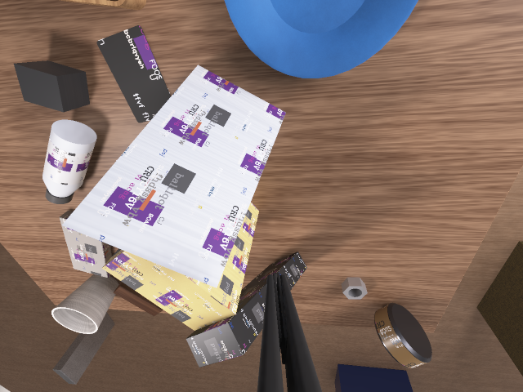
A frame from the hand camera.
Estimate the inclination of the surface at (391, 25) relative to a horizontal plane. approximately 22 degrees
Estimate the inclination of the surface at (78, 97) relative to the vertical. approximately 0 degrees
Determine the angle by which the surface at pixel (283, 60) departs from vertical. approximately 67 degrees
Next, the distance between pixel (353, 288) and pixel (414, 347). approximately 0.108 metres
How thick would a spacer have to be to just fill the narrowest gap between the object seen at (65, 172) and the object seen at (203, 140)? approximately 0.099 metres
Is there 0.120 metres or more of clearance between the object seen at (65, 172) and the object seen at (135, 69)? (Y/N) N
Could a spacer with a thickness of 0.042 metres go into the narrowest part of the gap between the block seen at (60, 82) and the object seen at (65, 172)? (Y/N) N
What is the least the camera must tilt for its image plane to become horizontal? approximately 33 degrees
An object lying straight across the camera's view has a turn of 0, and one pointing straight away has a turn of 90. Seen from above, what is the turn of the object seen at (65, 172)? approximately 54 degrees
